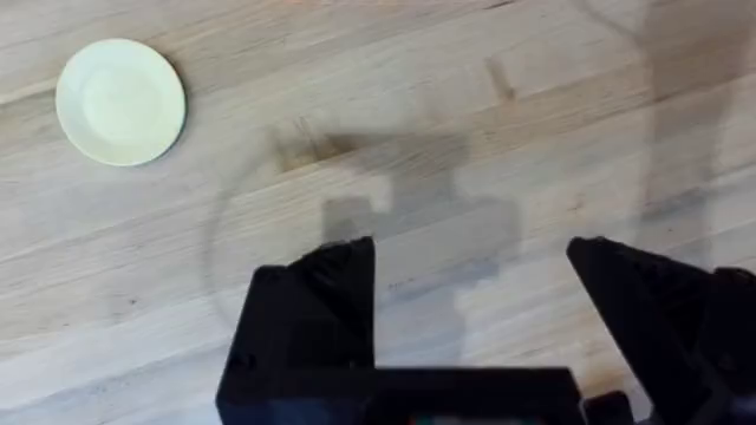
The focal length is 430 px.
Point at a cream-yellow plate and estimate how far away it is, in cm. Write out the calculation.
Location: (122, 102)
Opposite edges: (54, 102), (186, 102)
Apparent size = 186 - 54 = 132 px
Real size ≈ 12.0 cm
Distance from the camera = focal length × real size / apparent size = 430 × 12.0 / 132 = 39.1 cm
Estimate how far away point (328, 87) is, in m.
0.41
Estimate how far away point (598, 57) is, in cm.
41.8
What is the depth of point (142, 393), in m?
0.42
